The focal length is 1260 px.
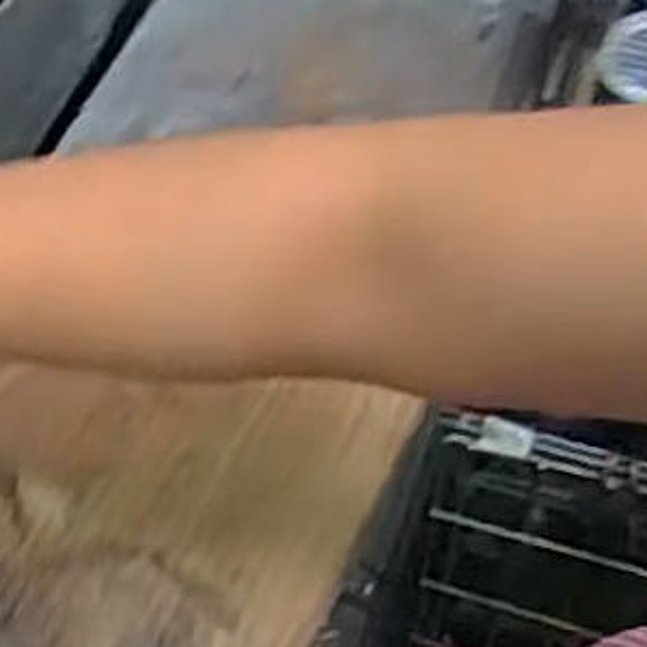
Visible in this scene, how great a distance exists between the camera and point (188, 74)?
0.657 meters

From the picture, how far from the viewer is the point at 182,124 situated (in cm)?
64.1

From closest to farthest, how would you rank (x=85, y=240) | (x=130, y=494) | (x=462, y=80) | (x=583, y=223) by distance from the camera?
1. (x=583, y=223)
2. (x=85, y=240)
3. (x=130, y=494)
4. (x=462, y=80)

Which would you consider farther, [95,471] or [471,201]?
[95,471]

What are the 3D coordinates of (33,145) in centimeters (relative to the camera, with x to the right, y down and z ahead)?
(-15.8, -9.6, 70.7)

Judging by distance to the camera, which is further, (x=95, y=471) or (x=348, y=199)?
(x=95, y=471)

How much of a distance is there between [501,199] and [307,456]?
18.2 cm

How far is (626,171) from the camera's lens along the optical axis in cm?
34.7

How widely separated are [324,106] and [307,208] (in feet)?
0.930

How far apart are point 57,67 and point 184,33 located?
2.75 inches

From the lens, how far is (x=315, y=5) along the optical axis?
2.257ft

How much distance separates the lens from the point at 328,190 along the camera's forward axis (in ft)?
1.233

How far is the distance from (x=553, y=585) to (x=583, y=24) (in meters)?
0.511

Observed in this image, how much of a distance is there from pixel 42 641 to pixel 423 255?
0.233 metres

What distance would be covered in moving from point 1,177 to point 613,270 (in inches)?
7.44

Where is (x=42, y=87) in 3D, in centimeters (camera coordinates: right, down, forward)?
(-14.8, -12.3, 68.6)

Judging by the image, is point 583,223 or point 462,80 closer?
point 583,223

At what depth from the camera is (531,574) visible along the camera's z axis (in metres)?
1.000

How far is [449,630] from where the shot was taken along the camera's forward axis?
107.8 cm

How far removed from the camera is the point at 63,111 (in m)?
0.704

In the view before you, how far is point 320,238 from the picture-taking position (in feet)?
1.238

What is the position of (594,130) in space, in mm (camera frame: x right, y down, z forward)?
(75, -53, 359)

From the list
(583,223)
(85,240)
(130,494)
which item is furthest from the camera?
(130,494)
